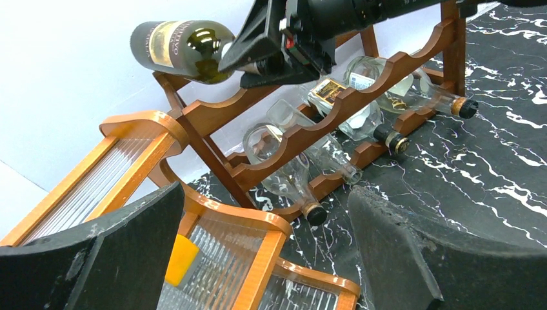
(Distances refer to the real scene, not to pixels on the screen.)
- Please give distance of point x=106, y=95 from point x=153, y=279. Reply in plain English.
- A straight line from point x=106, y=95 to point x=153, y=279 would be 546 mm long.
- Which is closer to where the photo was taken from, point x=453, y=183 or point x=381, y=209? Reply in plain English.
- Between point x=453, y=183 and point x=381, y=209, the one more in the foreground is point x=381, y=209.
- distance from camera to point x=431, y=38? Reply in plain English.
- Point x=431, y=38 lies at roughly 419 mm from the camera.
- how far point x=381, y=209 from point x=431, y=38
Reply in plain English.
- distance from point x=381, y=209 to point x=431, y=38 is roughly 424 mm
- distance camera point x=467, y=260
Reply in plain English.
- The distance from the camera to point x=467, y=260 is 60 mm.
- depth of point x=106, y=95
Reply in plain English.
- Point x=106, y=95 is at a depth of 552 mm.
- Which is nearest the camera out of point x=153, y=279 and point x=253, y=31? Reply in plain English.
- Comparing how far point x=153, y=279 and point x=253, y=31 are from the camera, the nearer is point x=153, y=279.
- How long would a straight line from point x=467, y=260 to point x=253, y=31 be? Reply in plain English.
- Point x=253, y=31 lies at a distance from point x=467, y=260 of about 247 mm.
